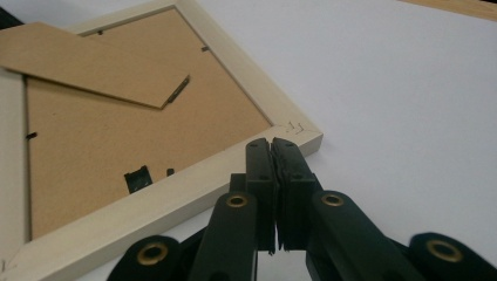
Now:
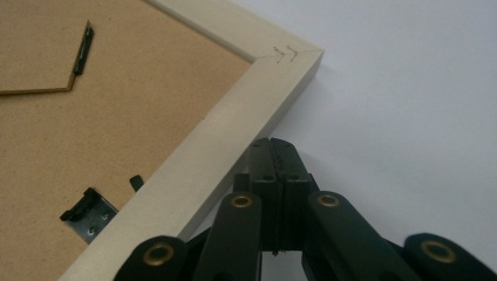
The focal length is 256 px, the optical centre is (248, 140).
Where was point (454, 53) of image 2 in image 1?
[471, 144]
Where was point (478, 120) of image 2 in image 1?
out of view
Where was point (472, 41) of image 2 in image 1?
[488, 135]
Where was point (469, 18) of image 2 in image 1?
[483, 116]
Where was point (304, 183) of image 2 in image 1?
on the gripper
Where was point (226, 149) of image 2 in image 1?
hidden
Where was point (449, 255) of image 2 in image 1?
on the gripper
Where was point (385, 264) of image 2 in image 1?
on the gripper
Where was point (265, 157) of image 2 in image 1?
on the gripper
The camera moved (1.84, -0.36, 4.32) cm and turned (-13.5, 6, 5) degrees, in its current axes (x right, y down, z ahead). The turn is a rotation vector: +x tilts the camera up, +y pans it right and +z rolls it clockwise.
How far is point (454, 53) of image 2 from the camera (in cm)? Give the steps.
In image 1: (471, 144)
Lens distortion: small
With the camera's turn undone = (471, 144) rotated by (13.5, -6, -5) degrees = (431, 67)
Disparity in x = 431 - 454 = -23 px
Pixels from centre = 431 - 248 = 183 px
Depth = (focal length × move right - pixels from centre × move ahead) / disparity = (256 × 1.84 - 183 × 4.32) / (-23) = (471.04 - 790.56) / (-23) = -319.52 / (-23) = 13.9 cm
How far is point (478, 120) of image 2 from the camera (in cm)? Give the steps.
In image 1: out of view, so can't triangulate
Depth ≈ 12.9 cm
